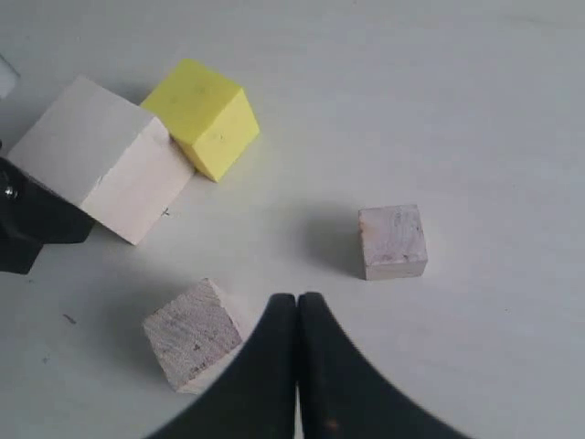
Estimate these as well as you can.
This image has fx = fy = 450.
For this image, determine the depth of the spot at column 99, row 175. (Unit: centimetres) 29.8 centimetres
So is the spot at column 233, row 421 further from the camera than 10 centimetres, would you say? no
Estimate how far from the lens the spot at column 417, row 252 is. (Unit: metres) 0.286 metres
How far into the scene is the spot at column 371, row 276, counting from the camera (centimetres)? 31.1 centimetres
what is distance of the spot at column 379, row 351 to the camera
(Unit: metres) 0.303 metres
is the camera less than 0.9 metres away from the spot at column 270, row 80 yes
